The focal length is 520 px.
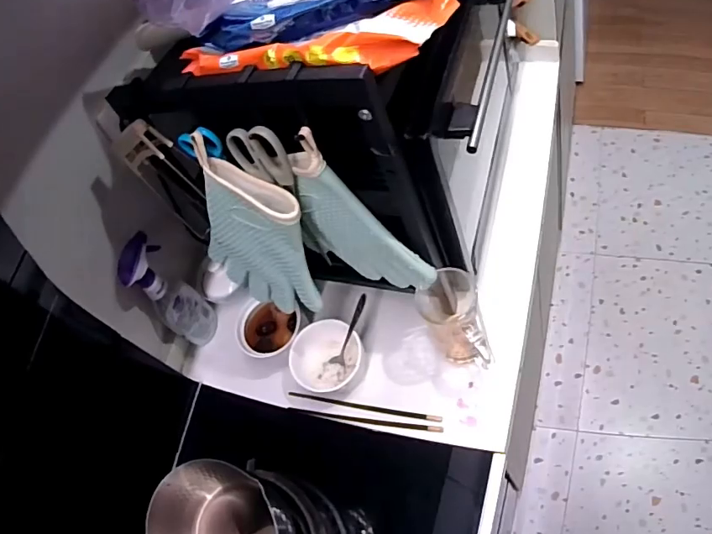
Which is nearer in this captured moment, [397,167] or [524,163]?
[397,167]

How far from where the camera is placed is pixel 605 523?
1244 mm

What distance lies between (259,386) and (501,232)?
0.483m

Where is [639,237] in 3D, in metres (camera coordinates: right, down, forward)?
(1.001, -0.098, 1.639)

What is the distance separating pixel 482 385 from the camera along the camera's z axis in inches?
28.29

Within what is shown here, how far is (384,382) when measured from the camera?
2.528ft

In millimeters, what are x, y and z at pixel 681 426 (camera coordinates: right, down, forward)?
(946, 503, 1271)

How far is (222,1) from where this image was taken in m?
0.469

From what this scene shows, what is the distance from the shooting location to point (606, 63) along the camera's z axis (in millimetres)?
2189

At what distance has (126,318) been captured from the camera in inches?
32.09

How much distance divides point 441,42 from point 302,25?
0.647ft

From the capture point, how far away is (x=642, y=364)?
1.413 meters

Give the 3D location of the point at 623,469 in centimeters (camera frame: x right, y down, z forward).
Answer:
(76.2, 62.3, 130.2)

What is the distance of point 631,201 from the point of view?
5.567 feet

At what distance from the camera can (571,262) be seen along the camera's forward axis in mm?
1670

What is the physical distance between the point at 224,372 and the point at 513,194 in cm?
60.3

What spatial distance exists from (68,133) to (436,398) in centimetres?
67.2

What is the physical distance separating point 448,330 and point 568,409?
3.248 feet

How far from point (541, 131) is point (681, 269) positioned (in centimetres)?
98.4
